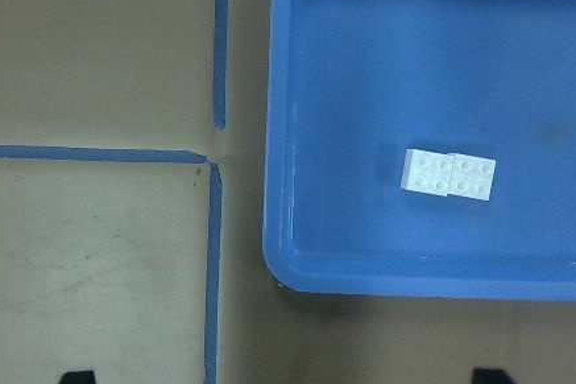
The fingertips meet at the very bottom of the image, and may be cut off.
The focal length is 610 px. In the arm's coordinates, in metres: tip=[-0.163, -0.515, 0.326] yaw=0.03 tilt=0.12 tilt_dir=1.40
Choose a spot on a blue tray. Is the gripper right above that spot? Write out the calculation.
Blue tray: pixel (504, 54)
Spot straight below the gripper: (249, 228)
Offset right in the picture ~ 0.206 m
Offset up in the picture ~ 0.136 m
Picture right, in the arm's axes = (cos(yaw), sin(yaw)) = (cos(0.03), sin(0.03)) = (1.000, 0.030)
Picture up, in the arm's axes = (-sin(yaw), cos(yaw)) = (-0.030, 1.000)
Move = offset right * picture right + offset up * picture up = 0.206 * (1.000, 0.030) + 0.136 * (-0.030, 1.000) = (0.202, 0.142) m
Goal = tip + move = (-0.163, -0.515) + (0.202, 0.142) = (0.039, -0.373) m
Length of the move = sqrt(0.202**2 + 0.142**2) = 0.247 m
Lined up (within 0.02 m)? 0.247 >= 0.02, so no
